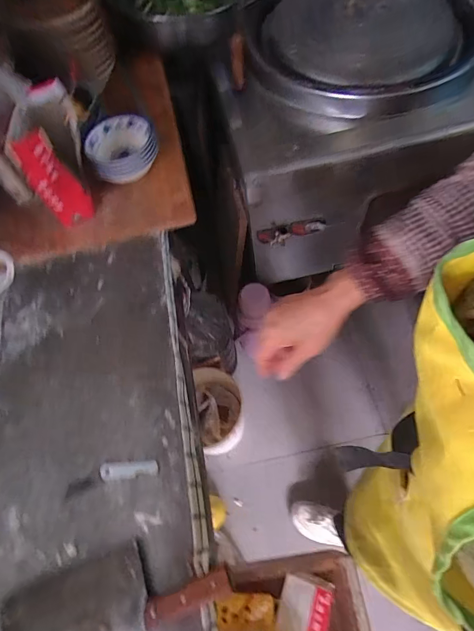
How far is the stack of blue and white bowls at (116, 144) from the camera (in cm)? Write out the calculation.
Opposite edges: (83, 149), (158, 149)
Physical size ~ 16.0 cm
Apparent size = 158 - 83 = 75 px
Focal length ~ 360 px
Distance from the camera = focal length * physical size / apparent size = 360 * 16.0 / 75 = 76.8 cm
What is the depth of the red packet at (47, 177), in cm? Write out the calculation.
Opposite edges: (22, 136), (83, 221)
Physical size ~ 19.6 cm
Apparent size = sqrt((83 - 22)**2 + (221 - 136)**2) = 105 px
Distance from the camera = focal length * physical size / apparent size = 360 * 19.6 / 105 = 67.2 cm
